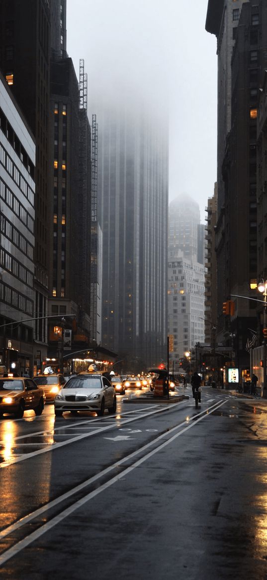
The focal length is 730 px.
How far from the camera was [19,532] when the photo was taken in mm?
7223

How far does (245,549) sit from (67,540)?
1.68 metres

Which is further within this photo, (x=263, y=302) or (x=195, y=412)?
(x=263, y=302)

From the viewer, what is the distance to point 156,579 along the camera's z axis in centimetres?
559

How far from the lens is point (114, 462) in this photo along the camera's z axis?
12.9m

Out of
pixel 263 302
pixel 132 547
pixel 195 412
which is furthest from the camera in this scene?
pixel 263 302

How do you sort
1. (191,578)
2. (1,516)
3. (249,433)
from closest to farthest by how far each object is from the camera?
1. (191,578)
2. (1,516)
3. (249,433)

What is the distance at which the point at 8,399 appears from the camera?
2652cm

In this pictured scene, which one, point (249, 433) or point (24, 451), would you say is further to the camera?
point (249, 433)

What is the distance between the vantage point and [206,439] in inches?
699

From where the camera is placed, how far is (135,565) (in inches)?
237

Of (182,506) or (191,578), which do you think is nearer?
(191,578)

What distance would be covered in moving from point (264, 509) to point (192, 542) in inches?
83.7

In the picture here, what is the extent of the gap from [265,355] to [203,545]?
160 ft

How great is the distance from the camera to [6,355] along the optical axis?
76312mm

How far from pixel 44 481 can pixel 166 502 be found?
2.31 metres

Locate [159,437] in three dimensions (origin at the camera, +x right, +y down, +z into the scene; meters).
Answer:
(0.65, 3.66, 17.98)

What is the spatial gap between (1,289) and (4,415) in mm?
47124

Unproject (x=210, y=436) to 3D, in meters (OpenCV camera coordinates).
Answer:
(1.98, 3.78, 18.77)

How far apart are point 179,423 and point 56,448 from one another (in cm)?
869

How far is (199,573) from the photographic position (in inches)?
228

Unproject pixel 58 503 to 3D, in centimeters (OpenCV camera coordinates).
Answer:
(-91, 260, 884)

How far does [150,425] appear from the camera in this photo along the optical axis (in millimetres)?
22234
